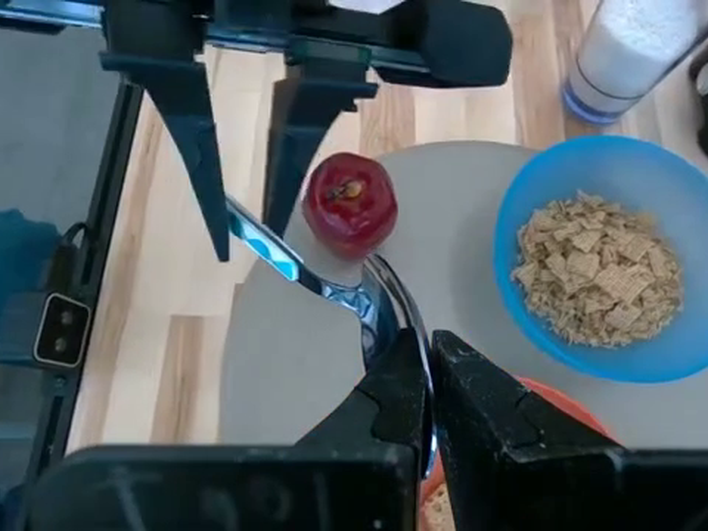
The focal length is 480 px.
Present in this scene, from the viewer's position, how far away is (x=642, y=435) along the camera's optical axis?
326 mm

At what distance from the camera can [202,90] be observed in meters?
0.161

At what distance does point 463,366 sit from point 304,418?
0.274 m

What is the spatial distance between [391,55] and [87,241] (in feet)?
0.990

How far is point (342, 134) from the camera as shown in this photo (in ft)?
1.347

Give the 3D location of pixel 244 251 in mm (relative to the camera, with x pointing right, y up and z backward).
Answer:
(-85, 11, -378)

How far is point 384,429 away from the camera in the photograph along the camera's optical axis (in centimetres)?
6.1

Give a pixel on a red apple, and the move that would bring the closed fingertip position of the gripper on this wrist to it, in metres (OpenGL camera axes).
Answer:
[353,199], offset (-0.018, 0.061, -0.196)

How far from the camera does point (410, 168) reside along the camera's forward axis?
0.398 meters

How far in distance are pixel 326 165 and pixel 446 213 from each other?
0.121m

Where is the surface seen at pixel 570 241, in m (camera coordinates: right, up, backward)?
(0.163, 0.018, -0.350)

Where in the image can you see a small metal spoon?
(300, 270)

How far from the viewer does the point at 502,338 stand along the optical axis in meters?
0.351

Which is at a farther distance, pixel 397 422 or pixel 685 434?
pixel 685 434

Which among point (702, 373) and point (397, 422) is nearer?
point (397, 422)

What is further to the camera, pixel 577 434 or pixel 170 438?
pixel 170 438

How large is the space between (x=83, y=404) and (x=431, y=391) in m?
0.336

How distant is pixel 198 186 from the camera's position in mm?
180

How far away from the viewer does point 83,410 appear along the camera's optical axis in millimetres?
342
